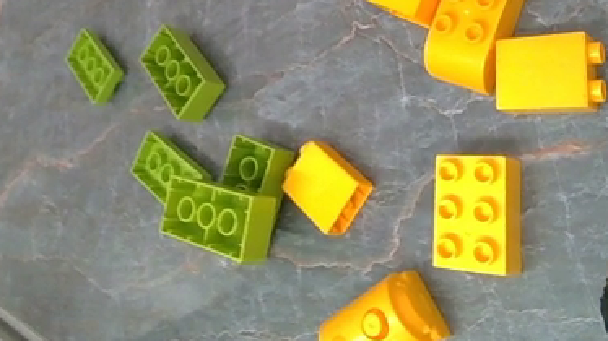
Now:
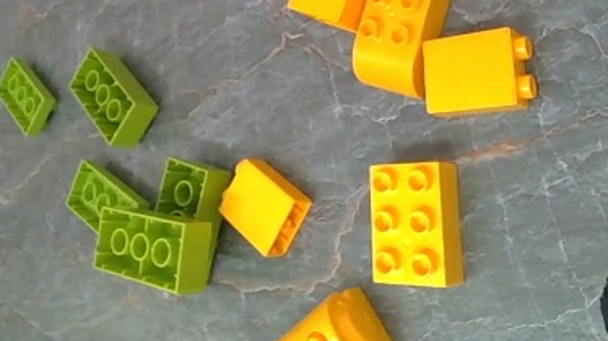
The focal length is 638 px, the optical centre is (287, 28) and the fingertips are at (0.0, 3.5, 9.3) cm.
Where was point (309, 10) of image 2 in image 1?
[385, 3]
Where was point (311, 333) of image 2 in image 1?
[369, 309]
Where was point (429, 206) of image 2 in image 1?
[493, 198]
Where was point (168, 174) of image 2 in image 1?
[234, 150]
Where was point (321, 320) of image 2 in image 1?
[380, 298]
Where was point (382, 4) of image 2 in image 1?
[458, 1]
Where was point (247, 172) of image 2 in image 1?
[312, 154]
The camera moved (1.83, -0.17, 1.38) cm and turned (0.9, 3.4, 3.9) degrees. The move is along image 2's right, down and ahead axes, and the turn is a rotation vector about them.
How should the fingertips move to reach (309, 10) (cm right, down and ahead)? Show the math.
Match in image 1: (385, 3)
Lens distortion: small
Without the rotation = (385, 3) rotated by (-0.9, -3.4, -3.9) degrees = (345, 8)
Disparity in x = 345 − 309 = 36 px
Pixels from centre = 345 − 287 = 58 px
Depth = (focal length × move right − pixels from centre × move ahead) / disparity = (638 × 1.83 − 58 × 1.38) / 36 = (1167.54 − 80.04) / 36 = 1087.5 / 36 = 30.2 cm
Right of the camera = (x − centre x) × depth / focal length = (309 − 287) × 30.2 / 638 = 1.0 cm
Down from the camera = (y − centre y) × depth / focal length = (10 − 28) × 30.2 / 638 = -0.9 cm
Offset = (right, down, depth) − fingertips = (1.0, -0.9, 30.2) − (0.0, 3.5, 9.3) = (1.0, -4.4, 20.9) cm
Is that point where the fingertips would close? no
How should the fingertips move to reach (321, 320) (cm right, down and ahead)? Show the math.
Match in image 1: (380, 298)
Lens distortion: small
Without the rotation = (380, 298) rotated by (-0.9, -3.4, -3.9) degrees = (361, 302)
Disparity in x = 361 − 321 = 40 px
Pixels from centre = 361 − 287 = 74 px
Depth = (focal length × move right − pixels from centre × move ahead) / disparity = (638 × 1.83 − 74 × 1.38) / 40 = (1167.54 − 102.12) / 40 = 1065.42 / 40 = 26.6 cm
Right of the camera = (x − centre x) × depth / focal length = (321 − 287) × 26.6 / 638 = 1.4 cm
Down from the camera = (y − centre y) × depth / focal length = (320 − 28) × 26.6 / 638 = 12.2 cm
Offset = (right, down, depth) − fingertips = (1.4, 12.2, 26.6) − (0.0, 3.5, 9.3) = (1.4, 8.7, 17.3) cm
Is that point where the fingertips would close? no
